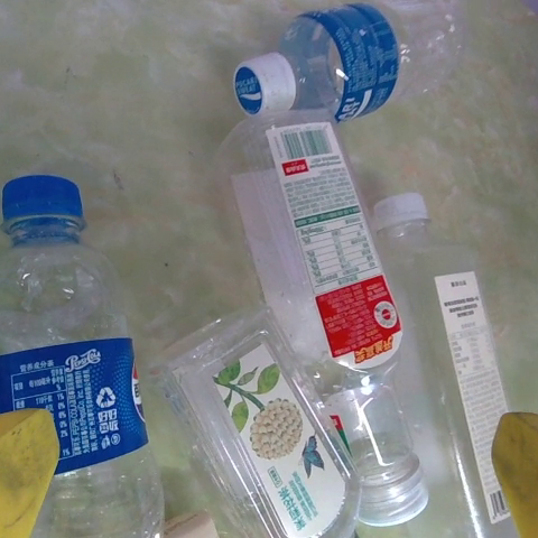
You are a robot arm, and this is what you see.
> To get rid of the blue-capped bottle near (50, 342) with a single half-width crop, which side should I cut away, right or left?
left
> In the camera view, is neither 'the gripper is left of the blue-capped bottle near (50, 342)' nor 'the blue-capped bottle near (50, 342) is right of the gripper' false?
no
